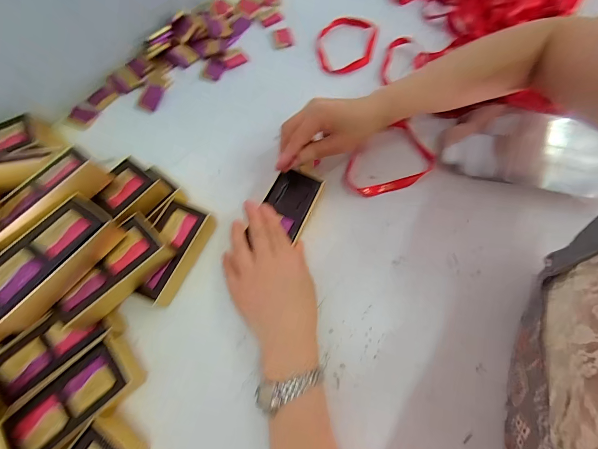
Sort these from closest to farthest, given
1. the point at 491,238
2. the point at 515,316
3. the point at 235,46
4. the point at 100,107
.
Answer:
the point at 515,316
the point at 491,238
the point at 100,107
the point at 235,46

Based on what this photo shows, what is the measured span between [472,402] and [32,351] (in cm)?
43.7

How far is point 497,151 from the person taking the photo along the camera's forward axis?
1.165ft

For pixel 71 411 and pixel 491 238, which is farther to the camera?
pixel 491 238

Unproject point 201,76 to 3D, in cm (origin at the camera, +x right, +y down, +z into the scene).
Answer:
(-15.7, -23.6, 46.7)

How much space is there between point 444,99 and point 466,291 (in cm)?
22.3

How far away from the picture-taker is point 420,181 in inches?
14.40

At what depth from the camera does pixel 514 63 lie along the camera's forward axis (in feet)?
1.030

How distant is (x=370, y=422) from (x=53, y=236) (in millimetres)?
341

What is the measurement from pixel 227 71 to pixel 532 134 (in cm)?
43.2

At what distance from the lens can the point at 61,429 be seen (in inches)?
10.38

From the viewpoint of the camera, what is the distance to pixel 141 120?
431mm

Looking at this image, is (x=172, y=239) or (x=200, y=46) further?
(x=200, y=46)

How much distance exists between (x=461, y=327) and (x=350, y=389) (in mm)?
135

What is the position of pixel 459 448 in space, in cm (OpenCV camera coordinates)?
(15.0, 20.9, 27.2)

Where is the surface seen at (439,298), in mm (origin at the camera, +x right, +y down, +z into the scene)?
(156, 83, 324)

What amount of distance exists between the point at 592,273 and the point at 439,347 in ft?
0.483

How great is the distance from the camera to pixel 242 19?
501 millimetres

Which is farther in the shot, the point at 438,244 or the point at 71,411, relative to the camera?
the point at 438,244

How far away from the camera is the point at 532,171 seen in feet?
1.125

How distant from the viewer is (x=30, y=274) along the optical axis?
0.250 meters

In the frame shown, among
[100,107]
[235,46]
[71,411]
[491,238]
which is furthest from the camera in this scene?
[235,46]

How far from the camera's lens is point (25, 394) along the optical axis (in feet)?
0.907
